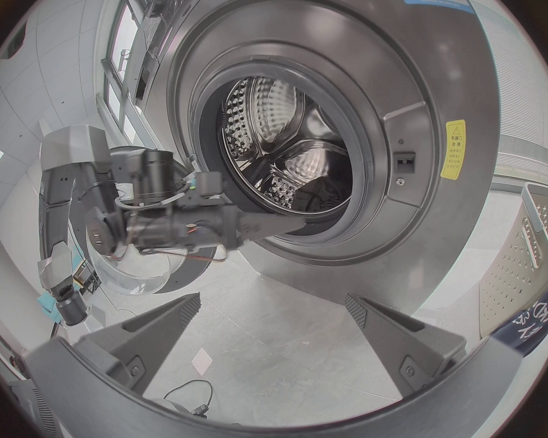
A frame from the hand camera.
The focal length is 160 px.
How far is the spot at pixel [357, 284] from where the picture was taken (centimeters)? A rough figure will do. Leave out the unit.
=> 30
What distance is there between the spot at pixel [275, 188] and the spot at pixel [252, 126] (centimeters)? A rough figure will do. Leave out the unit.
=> 25
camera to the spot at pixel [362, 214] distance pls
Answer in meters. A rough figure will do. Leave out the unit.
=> 0.19
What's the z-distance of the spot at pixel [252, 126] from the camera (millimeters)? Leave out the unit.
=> 510
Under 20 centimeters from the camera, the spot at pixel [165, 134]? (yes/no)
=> no
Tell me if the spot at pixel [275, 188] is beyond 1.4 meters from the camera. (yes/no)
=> no
